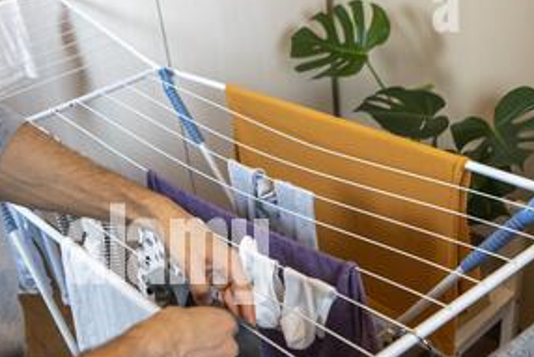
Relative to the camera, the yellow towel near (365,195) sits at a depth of 1.93 m.
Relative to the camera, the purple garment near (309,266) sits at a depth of 1.72 m.
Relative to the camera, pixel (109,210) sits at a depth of 1.64 m.
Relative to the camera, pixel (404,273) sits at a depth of 1.98 m.
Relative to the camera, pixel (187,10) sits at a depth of 2.47 m.
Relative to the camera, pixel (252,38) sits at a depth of 2.54 m.
